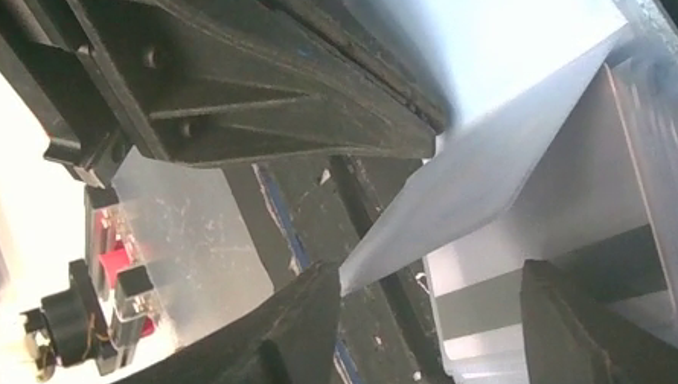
Checking: how far is the surface at <294, 12> from the surface at <485, 34>?
5.0 centimetres
Estimate the camera's range to the surface at <460, 262>.
18.7 centimetres
Guess how far the surface at <262, 340> is from the lens.
9.6 centimetres
So how far away from us is the surface at <157, 186> in this picture?
59.3 centimetres
Compute the depth of the surface at <591, 339> in camera coordinates.
8.9 centimetres
Distance of the surface at <157, 186> relative to the surface at <262, 340>?
51.8 centimetres
